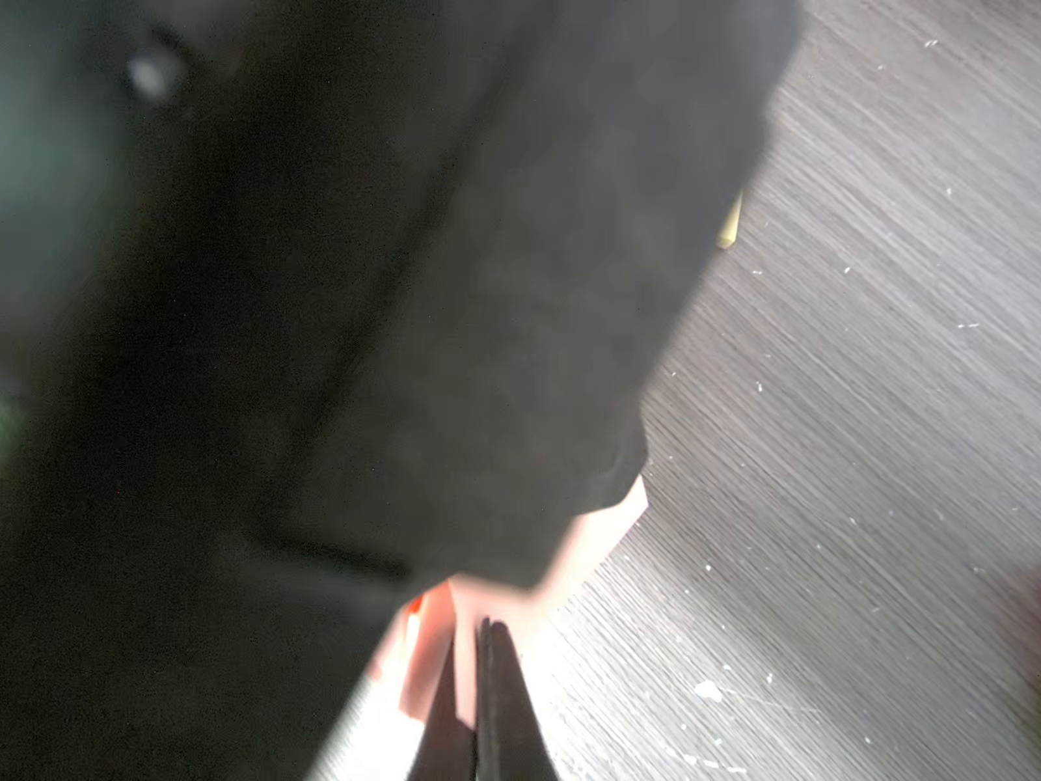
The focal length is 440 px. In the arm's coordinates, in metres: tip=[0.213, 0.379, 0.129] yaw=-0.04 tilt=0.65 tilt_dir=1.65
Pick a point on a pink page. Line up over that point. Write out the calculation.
Pink page: pixel (466, 642)
Spot straight below the gripper: (511, 555)
Gap right in the image ≈ -0.003 m
Gap up in the image ≈ 0.005 m (measured in the arm's xy plane; from this camera angle, the point appears below the landing spot)
Image right, in the arm's axes = (cos(yaw), sin(yaw)) = (cos(-0.04), sin(-0.04)) = (0.999, -0.040)
Image up, in the arm's axes = (-sin(yaw), cos(yaw)) = (0.040, 0.999)
Move = gap right × image right + gap up × image up = -0.003 × (0.999, -0.040) + 0.005 × (0.040, 0.999) = (-0.003, 0.005) m
New position = tip + move = (0.213, 0.379) + (-0.003, 0.005) = (0.210, 0.384) m
Length of the move = √((-0.003)² + 0.005²) = 0.006 m
Lined up before the move (within 0.02 m)? 0.006 < 0.02, so yes
